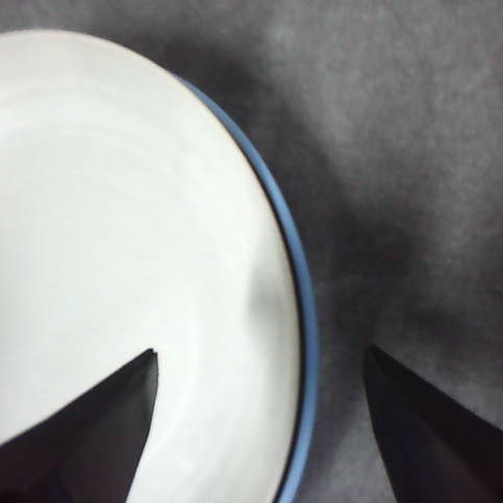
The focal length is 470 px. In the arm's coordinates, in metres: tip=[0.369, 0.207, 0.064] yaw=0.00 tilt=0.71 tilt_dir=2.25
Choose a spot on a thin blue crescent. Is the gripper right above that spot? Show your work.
Thin blue crescent: pixel (303, 314)
Where the gripper would land: (288, 360)
Error right in the image: about 0.008 m
Error up in the image: about 0.013 m
Image right, in the arm's axes = (cos(yaw), sin(yaw)) = (cos(0.00), sin(0.00)) = (1.000, 0.000)
Image up, in the arm's axes = (-sin(yaw), cos(yaw)) = (0.000, 1.000)
Move = error right * image right + error up * image up = 0.008 * (1.000, 0.000) + 0.013 * (0.000, 1.000) = (0.008, 0.013) m
Target = tip + move = (0.369, 0.207) + (0.008, 0.013) = (0.377, 0.220) m
Length of the move = sqrt(0.008^2 + 0.013^2) = 0.015 m
Lined up (within 0.02 m)? 0.015 < 0.02, so yes
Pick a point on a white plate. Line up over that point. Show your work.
White plate: pixel (83, 241)
Where the gripper would land: (288, 360)
Error right in the image: about -0.083 m
Error up in the image: about 0.040 m
Image right, in the arm's axes = (cos(yaw), sin(yaw)) = (cos(0.00), sin(0.00)) = (1.000, 0.000)
Image up, in the arm's axes = (-sin(yaw), cos(yaw)) = (0.000, 1.000)
Move = error right * image right + error up * image up = -0.083 * (1.000, 0.000) + 0.040 * (0.000, 1.000) = (-0.083, 0.040) m
Target = tip + move = (0.369, 0.207) + (-0.083, 0.040) = (0.286, 0.247) m
Length of the move = sqrt((-0.083)^2 + 0.040^2) = 0.092 m
Lined up before the move (within 0.02 m)? 0.092 >= 0.02, so no
